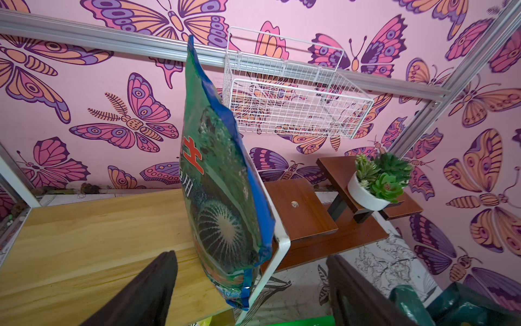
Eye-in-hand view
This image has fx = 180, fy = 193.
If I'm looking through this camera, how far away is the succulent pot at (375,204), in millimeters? 348 millimeters
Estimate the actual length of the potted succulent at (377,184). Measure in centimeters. 11.8 centimeters
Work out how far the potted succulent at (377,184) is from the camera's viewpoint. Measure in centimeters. 33.9 centimeters
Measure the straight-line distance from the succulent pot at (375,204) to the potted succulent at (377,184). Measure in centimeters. 3.9 centimeters
